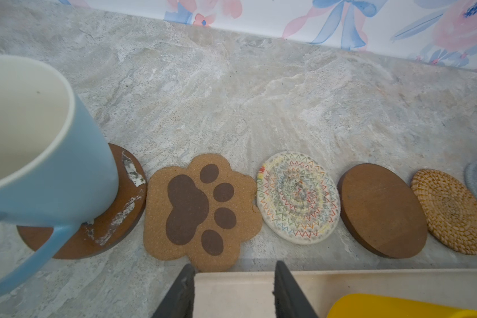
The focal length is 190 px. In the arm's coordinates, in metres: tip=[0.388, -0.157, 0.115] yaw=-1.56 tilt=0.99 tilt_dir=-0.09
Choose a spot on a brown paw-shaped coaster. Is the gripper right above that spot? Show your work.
Brown paw-shaped coaster: at (199, 210)
Where the gripper would land: (214, 277)
Gap right in the picture ≈ -0.017 m
Gap up in the picture ≈ 0.057 m
Picture right, in the arm's axes = (cos(yaw), sin(yaw)) = (cos(-1.56), sin(-1.56)) = (0.011, -1.000)
Picture up, in the arm's axes = (-sin(yaw), cos(yaw)) = (1.000, 0.011)
Move = gap right × picture right + gap up × picture up = -0.017 × (0.011, -1.000) + 0.057 × (1.000, 0.011) = (0.057, 0.018) m
Target = tip + move = (0.388, -0.157) + (0.057, 0.018) = (0.445, -0.139) m
Distance to move = √(0.057² + 0.018²) = 0.060 m
Lined up (within 0.02 m)? 0.060 ≥ 0.02, so no
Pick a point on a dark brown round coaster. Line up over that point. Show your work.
Dark brown round coaster: at (122, 222)
Where the gripper would land: (214, 277)
Gap right in the picture ≈ -0.088 m
Gap up in the picture ≈ 0.043 m
Picture right, in the arm's axes = (cos(yaw), sin(yaw)) = (cos(-1.56), sin(-1.56)) = (0.011, -1.000)
Picture up, in the arm's axes = (-sin(yaw), cos(yaw)) = (1.000, 0.011)
Move = gap right × picture right + gap up × picture up = -0.088 × (0.011, -1.000) + 0.043 × (1.000, 0.011) = (0.042, 0.088) m
Target = tip + move = (0.388, -0.157) + (0.042, 0.088) = (0.430, -0.069) m
Distance to move = √(0.042² + 0.088²) = 0.098 m
Lined up before the move (within 0.02 m)? 0.098 ≥ 0.02, so no
